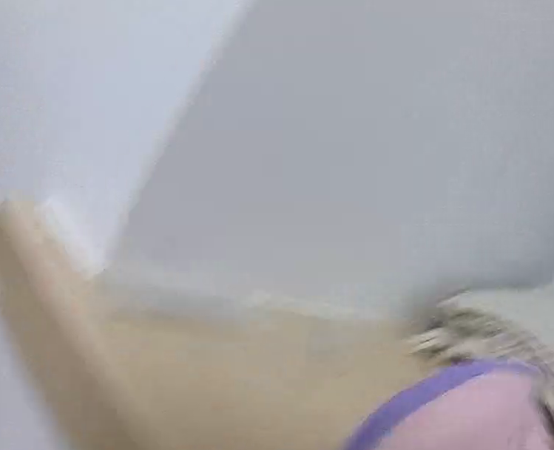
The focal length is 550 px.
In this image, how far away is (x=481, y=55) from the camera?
0.39m

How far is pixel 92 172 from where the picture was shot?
0.885 feet

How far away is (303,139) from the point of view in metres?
0.33

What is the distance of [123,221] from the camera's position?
0.882 feet

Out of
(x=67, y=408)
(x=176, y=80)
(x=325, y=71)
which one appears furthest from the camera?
(x=325, y=71)

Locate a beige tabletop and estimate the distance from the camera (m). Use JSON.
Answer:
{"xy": [221, 379], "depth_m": 0.257}

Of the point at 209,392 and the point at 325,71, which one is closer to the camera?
the point at 209,392

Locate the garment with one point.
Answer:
(458, 438)

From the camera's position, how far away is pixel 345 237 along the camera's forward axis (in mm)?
410

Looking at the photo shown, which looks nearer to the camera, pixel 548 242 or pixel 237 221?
pixel 237 221

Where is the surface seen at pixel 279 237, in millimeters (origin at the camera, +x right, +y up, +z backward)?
(1, -8, -363)

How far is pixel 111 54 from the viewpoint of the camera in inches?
11.03

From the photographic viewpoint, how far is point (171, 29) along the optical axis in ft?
0.85

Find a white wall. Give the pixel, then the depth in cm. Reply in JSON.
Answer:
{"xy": [280, 69], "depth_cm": 28.3}

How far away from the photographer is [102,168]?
26.7cm

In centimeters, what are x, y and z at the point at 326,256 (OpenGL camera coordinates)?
(3.7, -2.3, -40.7)

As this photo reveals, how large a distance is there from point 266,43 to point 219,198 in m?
0.09

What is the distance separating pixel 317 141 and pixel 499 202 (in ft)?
1.01

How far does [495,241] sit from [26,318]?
530 mm

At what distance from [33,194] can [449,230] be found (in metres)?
0.38
